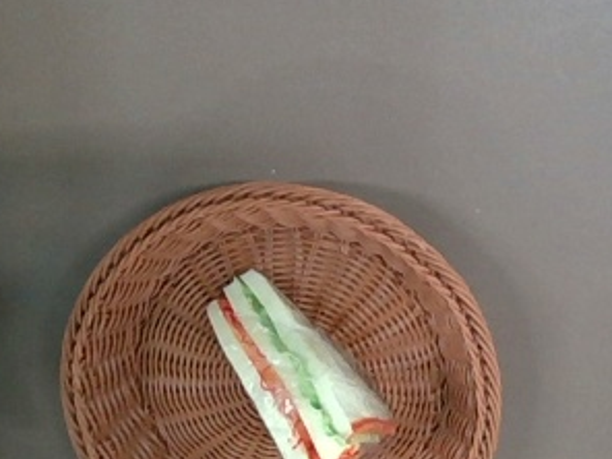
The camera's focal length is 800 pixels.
- what is distance of the point at x=513, y=218 to the camera
I need it in cm.
- 53.7 cm.
- What depth would a depth sensor at the camera report for the point at x=325, y=170 in cm?
- 54.9 cm.
- Now determine: the point at x=156, y=135 or the point at x=292, y=408, which is farther from the camera?
- The point at x=156, y=135.
- How far into the scene is the point at x=120, y=338, counting from the camera in cm?
- 57.6 cm.
- How far away does the point at x=553, y=232 sit from the point where this was shot in cm?
- 53.5 cm.
- Determine the distance from the point at x=513, y=218 to the point at x=156, y=135. I need it in cm.
- 25.0 cm.
- What distance separates the point at x=431, y=344 from the camera in cm?
- 55.4 cm.
- Estimate the true distance between the point at x=120, y=338 and the point at x=292, y=408. I need it in cm.
- 15.5 cm.
